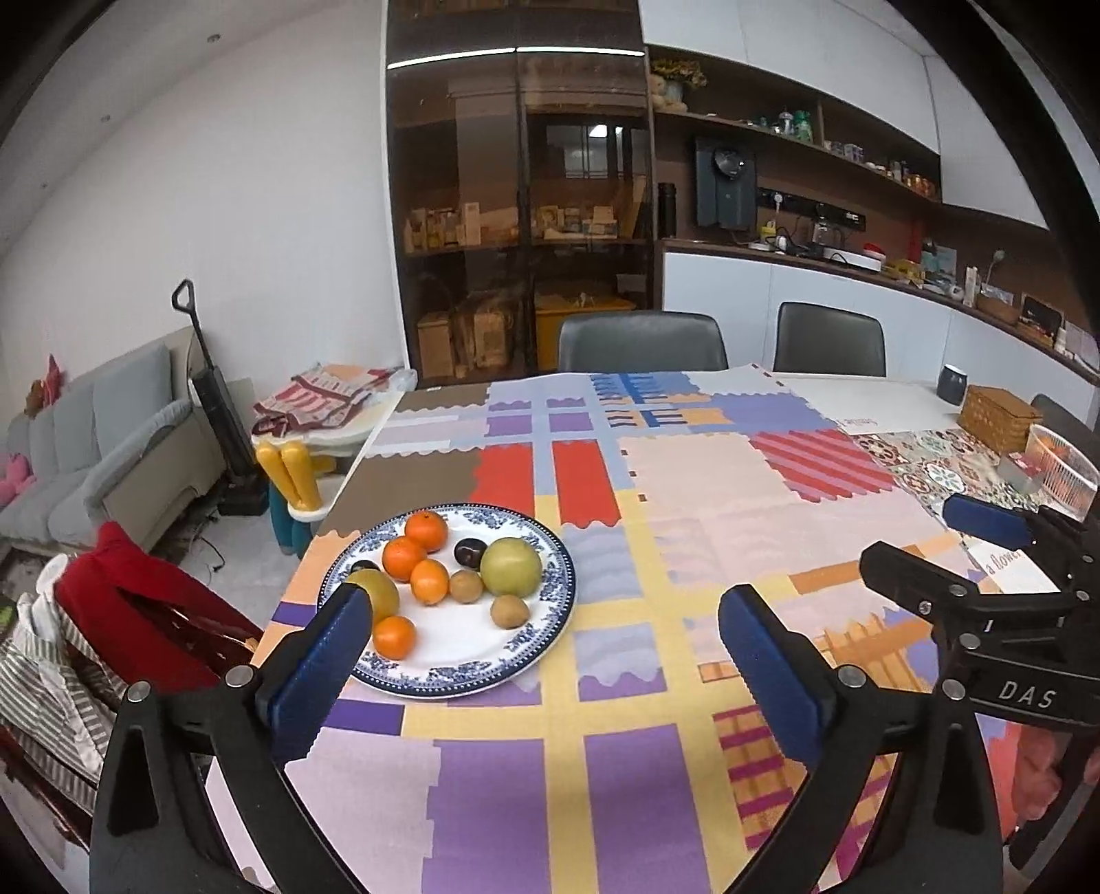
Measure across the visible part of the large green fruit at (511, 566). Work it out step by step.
True span ~ 4.7 cm
Opposite edges: (481, 564), (542, 569)
Span in the image = sqrt((542 - 481)**2 + (569 - 564)**2) = 61 px
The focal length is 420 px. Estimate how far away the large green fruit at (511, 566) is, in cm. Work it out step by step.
Depth = focal length * true span / span in the image = 420 * 4.7 / 61 = 32.4 cm
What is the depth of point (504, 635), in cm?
29.3
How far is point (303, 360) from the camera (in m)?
1.594
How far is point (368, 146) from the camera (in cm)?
117.1
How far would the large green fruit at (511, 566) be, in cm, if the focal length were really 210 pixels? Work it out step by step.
Depth = focal length * true span / span in the image = 210 * 4.7 / 61 = 16.2 cm
